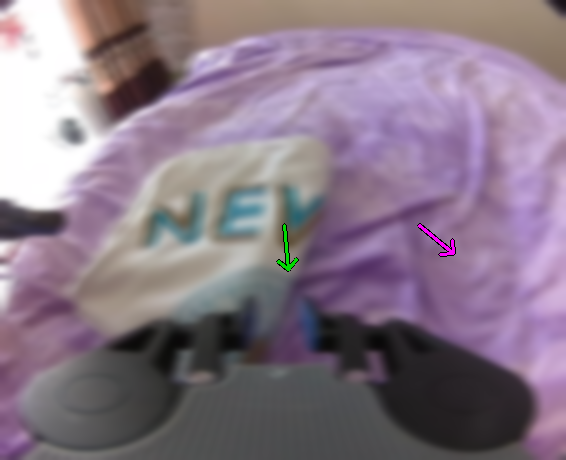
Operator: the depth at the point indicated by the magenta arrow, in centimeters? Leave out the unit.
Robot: 22.6
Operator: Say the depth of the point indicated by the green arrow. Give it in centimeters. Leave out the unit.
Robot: 23.4
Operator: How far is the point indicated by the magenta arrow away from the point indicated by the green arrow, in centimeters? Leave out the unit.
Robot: 16.7
